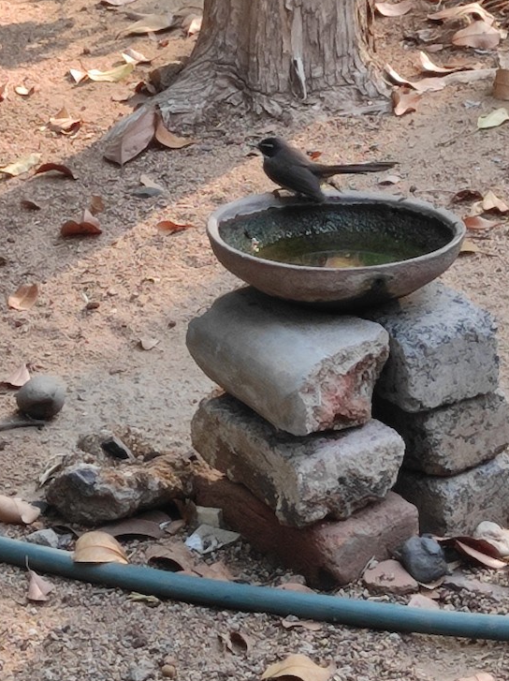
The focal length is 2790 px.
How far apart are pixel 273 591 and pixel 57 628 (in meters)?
0.48

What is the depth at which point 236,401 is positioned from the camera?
6800mm

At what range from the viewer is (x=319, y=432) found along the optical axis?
6302 mm

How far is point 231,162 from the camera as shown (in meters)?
10.7

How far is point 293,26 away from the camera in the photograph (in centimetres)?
1088

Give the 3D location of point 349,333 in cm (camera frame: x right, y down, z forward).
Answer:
(21, -2, 631)

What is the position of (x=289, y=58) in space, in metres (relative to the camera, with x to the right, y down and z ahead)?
(0.14, -1.11, 10.98)

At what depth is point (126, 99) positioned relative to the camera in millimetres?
11607

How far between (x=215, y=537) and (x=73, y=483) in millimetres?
375

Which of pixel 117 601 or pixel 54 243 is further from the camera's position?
pixel 54 243

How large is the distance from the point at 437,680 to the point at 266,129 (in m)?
5.41

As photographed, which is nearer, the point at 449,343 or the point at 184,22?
the point at 449,343

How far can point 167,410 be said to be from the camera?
8167 millimetres

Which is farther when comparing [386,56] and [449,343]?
[386,56]

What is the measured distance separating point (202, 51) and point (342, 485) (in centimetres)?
523

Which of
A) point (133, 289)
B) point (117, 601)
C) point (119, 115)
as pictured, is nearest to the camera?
point (117, 601)

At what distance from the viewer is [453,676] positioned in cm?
578

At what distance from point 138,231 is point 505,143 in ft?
5.01

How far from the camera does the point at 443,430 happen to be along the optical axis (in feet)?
21.7

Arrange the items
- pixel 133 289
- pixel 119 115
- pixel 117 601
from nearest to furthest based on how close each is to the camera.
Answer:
pixel 117 601, pixel 133 289, pixel 119 115

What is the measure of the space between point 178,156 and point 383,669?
209 inches

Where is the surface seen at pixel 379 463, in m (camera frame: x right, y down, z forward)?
(0.28, 0.28, 6.32)

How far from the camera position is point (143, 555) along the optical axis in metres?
6.77
